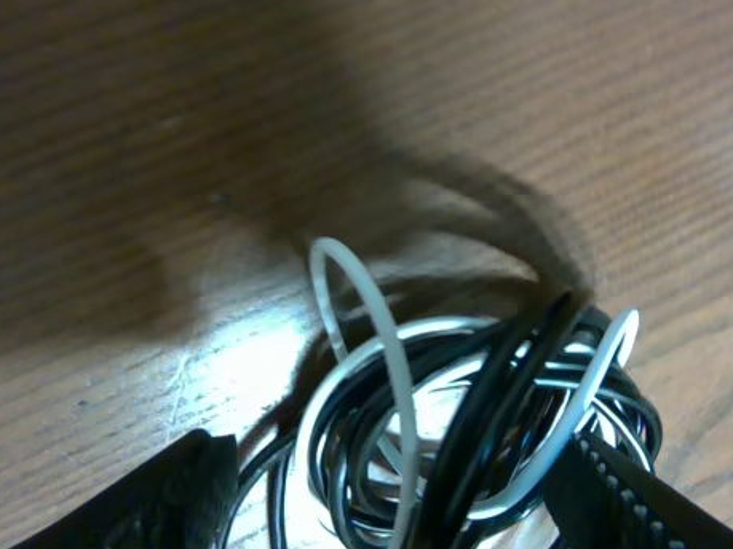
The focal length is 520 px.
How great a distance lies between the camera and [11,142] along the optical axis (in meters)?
0.10

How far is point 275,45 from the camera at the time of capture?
10.8 cm

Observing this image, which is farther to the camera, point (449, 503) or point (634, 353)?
point (634, 353)

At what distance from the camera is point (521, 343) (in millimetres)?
119

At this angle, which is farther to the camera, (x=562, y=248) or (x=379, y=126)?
(x=562, y=248)

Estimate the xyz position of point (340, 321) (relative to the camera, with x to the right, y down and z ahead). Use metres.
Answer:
(-0.006, 0.012, 0.129)

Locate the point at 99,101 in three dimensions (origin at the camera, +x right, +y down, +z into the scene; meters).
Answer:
(-0.052, -0.034, 0.103)

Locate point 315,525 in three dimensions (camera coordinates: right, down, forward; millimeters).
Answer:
(-14, 70, 144)

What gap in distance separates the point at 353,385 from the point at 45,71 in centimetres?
9.0

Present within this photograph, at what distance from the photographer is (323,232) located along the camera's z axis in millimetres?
121

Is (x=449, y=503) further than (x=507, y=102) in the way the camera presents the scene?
No

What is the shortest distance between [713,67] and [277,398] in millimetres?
146

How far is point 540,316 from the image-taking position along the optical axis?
12.7cm

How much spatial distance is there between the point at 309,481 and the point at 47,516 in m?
0.06

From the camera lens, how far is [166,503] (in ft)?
0.25

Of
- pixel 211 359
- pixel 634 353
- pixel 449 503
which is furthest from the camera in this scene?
pixel 634 353

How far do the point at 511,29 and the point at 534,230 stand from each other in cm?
5.0

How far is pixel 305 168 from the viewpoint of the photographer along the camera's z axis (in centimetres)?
11.6

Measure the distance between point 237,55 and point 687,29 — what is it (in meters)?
0.11

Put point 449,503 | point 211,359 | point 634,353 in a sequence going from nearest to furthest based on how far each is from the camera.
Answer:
point 449,503 < point 211,359 < point 634,353

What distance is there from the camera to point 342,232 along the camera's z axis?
0.12m

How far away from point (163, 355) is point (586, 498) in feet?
0.30

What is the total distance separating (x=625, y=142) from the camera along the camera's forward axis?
0.14 meters
